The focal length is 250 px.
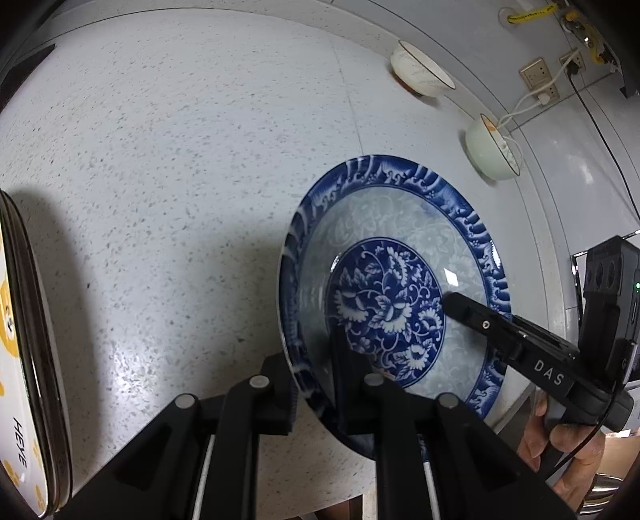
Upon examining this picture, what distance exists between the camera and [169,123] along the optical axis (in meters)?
0.11

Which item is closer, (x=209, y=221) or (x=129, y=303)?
(x=129, y=303)

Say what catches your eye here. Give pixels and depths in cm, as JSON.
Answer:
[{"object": "speckled table", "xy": [180, 159], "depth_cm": 11.4}, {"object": "plate", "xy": [383, 288], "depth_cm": 14.4}]

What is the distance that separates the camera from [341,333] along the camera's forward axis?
10.5 centimetres

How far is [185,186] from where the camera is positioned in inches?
4.41

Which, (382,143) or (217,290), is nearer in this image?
(217,290)

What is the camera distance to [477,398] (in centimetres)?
12.3

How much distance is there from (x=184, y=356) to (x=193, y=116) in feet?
0.47

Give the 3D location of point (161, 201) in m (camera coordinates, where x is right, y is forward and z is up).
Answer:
(-0.079, 0.105, 0.034)

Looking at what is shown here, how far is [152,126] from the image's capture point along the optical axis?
109 millimetres

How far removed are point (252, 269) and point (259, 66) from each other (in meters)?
0.18

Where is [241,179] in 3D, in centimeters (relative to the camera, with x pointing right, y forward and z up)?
(-4.2, 12.7, 4.9)

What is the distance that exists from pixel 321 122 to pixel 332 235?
0.349 ft

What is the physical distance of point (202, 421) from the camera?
0.06m

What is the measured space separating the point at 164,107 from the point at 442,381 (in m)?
0.26

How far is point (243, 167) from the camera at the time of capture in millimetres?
130

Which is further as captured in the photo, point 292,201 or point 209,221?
point 292,201

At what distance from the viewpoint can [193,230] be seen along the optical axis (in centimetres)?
10.9
